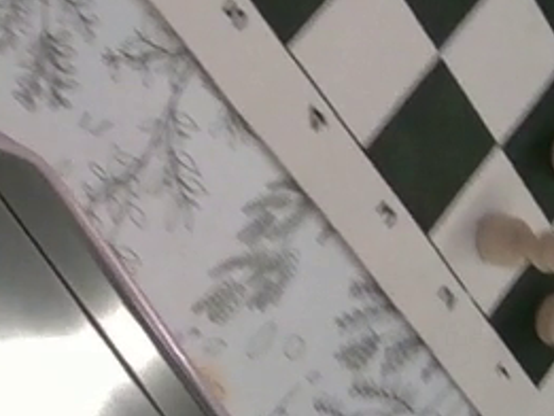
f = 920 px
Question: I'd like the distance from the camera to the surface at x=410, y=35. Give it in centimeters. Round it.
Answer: 27

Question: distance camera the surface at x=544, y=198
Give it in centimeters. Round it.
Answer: 31

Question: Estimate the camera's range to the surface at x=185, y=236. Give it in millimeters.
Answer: 234

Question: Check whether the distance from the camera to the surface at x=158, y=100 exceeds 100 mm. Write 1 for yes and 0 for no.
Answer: 1

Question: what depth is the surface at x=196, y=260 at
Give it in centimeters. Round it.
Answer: 24

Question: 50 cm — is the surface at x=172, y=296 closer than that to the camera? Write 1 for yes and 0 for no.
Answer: 1

